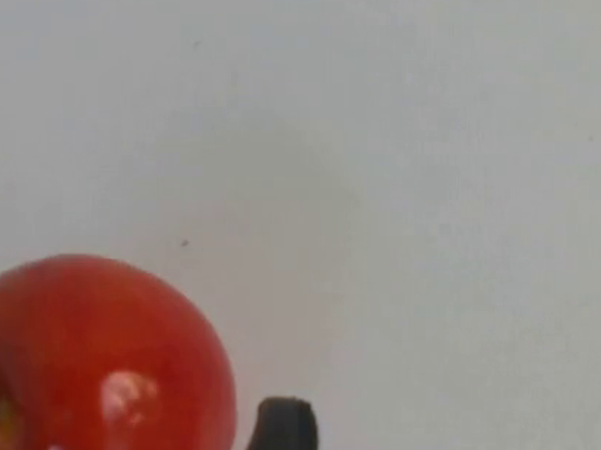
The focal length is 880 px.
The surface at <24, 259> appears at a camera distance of 0.32 m.
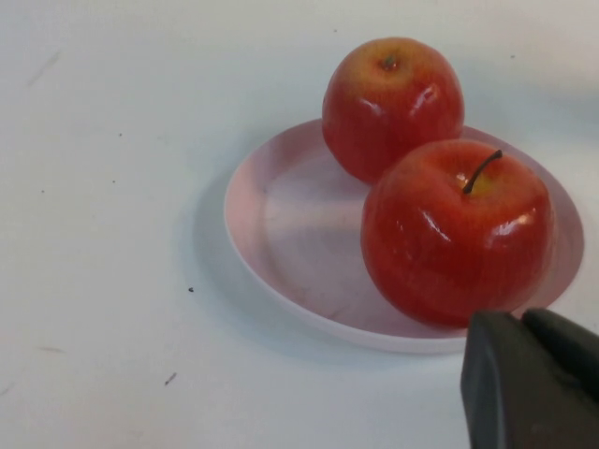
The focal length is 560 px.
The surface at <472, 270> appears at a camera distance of 0.22 m.
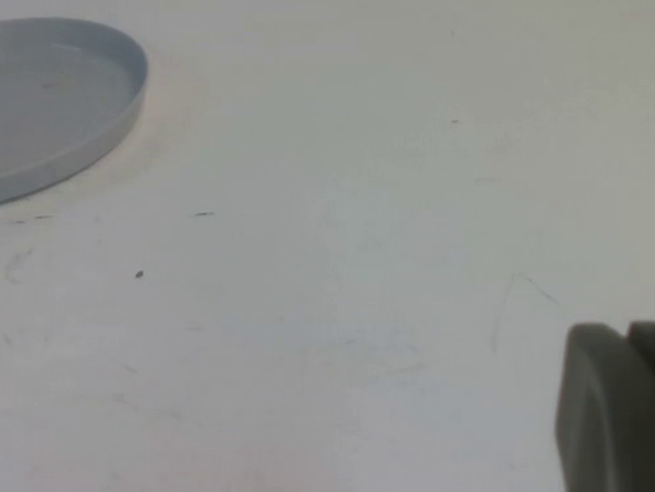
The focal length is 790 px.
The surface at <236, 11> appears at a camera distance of 0.56 m.
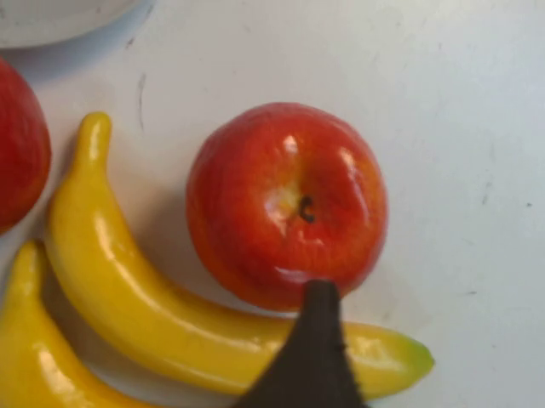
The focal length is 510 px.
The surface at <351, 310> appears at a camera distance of 0.25 m.
